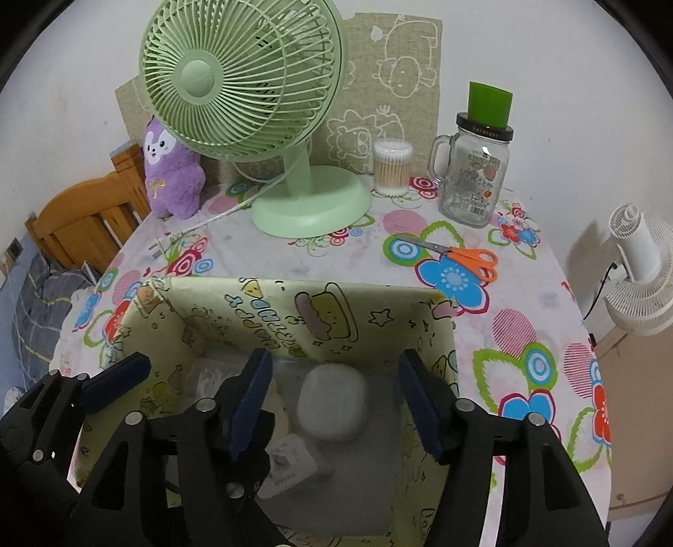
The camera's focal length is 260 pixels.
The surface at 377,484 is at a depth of 0.140 m.
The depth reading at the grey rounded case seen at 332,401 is 0.165 m.
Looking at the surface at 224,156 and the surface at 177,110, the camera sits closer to the surface at 177,110.
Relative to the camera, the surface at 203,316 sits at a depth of 0.165 m.
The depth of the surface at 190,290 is 0.146 m.
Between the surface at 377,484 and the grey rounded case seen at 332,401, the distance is 0.072 m.
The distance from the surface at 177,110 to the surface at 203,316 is 0.193 m.
